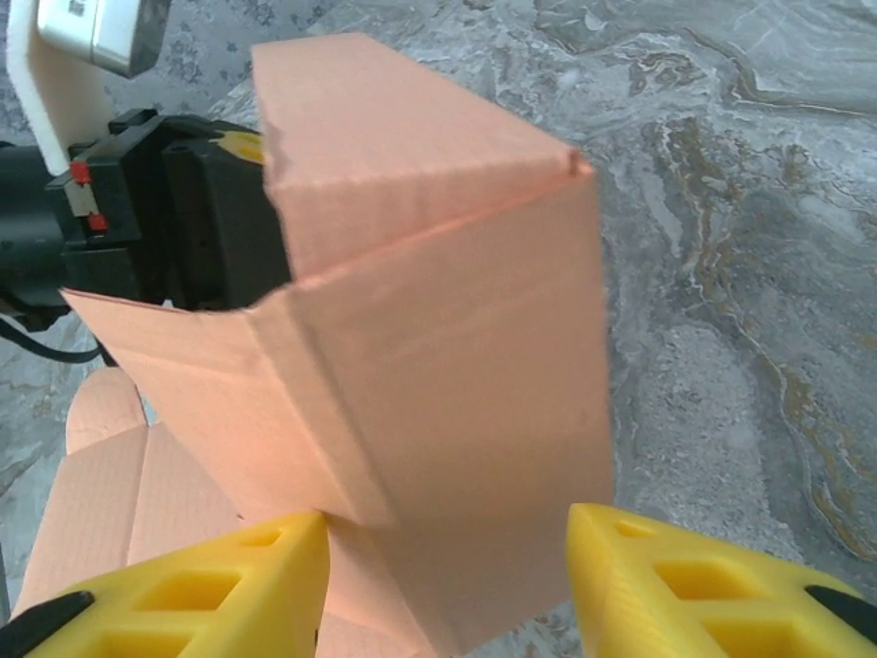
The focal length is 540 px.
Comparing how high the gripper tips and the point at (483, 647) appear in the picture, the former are higher.
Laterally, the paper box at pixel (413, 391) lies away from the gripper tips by 0.5 cm to the left.
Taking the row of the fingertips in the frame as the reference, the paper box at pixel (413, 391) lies above it.
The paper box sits 7.4 cm from the camera.
